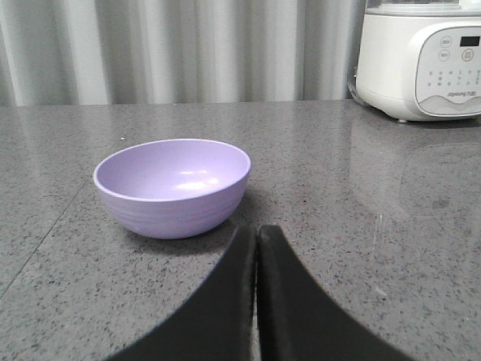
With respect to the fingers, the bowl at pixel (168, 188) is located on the left.
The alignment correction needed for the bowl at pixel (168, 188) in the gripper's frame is 8.7cm to the left and 10.4cm down.
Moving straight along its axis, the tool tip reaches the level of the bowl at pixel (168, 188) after 26.0cm.
